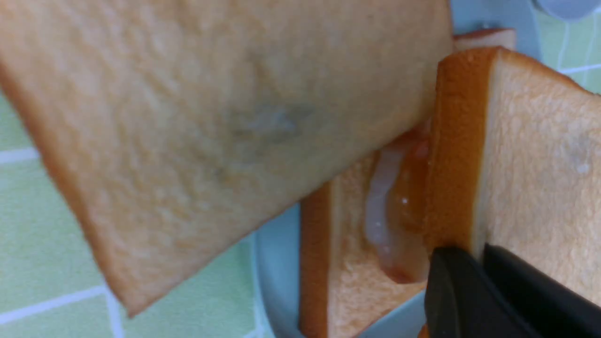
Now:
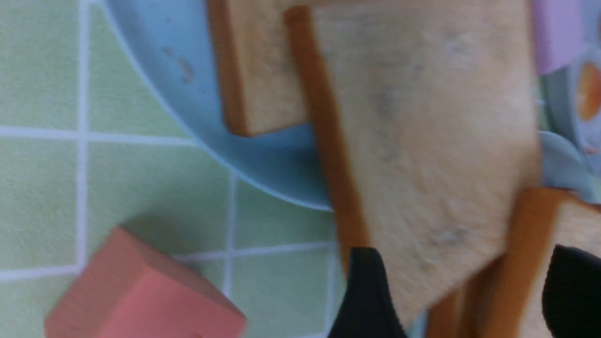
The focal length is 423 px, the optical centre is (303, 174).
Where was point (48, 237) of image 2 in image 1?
out of view
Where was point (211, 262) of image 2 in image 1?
out of view
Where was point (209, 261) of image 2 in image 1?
out of view
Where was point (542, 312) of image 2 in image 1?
on the gripper
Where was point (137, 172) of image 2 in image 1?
out of view
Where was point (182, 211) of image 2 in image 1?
out of view
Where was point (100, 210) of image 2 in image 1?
out of view
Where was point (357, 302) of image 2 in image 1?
on the gripper
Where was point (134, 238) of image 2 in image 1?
out of view
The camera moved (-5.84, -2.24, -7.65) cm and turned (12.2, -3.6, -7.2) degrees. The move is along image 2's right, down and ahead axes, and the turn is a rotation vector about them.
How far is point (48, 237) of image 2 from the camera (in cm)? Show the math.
In image 1: out of view, so can't triangulate
Depth by eye ≈ 12.3 cm
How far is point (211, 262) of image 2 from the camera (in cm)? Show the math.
In image 1: out of view, so can't triangulate
Depth by eye ≈ 15.4 cm
